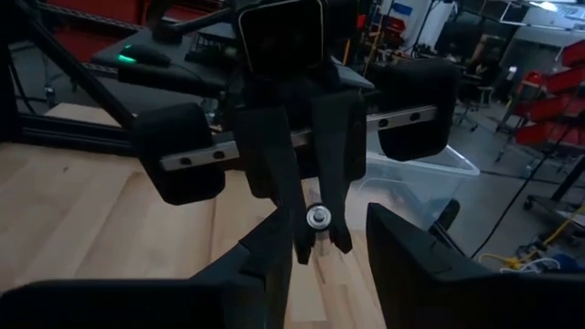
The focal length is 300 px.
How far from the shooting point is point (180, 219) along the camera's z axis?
0.420m

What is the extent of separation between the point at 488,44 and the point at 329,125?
213.51 inches

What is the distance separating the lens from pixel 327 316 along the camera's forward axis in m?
0.344

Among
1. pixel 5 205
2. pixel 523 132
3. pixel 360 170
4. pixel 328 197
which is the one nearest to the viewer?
pixel 328 197

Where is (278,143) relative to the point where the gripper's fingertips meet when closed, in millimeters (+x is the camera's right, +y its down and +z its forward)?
(-19, -30, 42)

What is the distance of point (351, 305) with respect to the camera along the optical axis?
1.199 feet

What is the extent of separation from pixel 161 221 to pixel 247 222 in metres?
0.120

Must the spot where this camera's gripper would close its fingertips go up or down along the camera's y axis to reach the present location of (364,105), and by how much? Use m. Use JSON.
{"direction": "up", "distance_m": 0.051}

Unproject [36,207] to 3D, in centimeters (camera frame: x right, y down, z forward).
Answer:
(-32.8, 5.3, 37.4)

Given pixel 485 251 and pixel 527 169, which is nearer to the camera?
pixel 485 251

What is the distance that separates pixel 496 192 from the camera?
2.992m

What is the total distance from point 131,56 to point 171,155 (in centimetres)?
74.4

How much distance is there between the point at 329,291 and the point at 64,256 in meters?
0.309

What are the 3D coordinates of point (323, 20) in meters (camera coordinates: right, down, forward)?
(0.015, -0.077, 0.157)

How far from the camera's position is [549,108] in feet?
10.117

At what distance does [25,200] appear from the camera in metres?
0.379

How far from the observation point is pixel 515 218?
8.411 feet

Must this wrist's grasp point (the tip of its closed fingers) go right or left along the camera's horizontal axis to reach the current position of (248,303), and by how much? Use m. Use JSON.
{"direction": "left", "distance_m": 0.018}

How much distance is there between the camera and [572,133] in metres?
2.991

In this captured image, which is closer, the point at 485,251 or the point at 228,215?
the point at 228,215

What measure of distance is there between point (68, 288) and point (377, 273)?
0.077 meters

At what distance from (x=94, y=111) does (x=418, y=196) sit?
0.646m

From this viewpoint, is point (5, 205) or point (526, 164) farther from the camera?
point (526, 164)

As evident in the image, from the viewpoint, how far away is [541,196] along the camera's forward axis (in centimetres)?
285.9

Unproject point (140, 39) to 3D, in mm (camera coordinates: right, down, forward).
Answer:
(-509, -417, 973)

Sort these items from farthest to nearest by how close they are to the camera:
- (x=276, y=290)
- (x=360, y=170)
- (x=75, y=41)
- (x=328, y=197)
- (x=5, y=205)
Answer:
1. (x=75, y=41)
2. (x=5, y=205)
3. (x=360, y=170)
4. (x=328, y=197)
5. (x=276, y=290)

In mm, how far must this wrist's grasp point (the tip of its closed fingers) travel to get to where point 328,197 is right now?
21
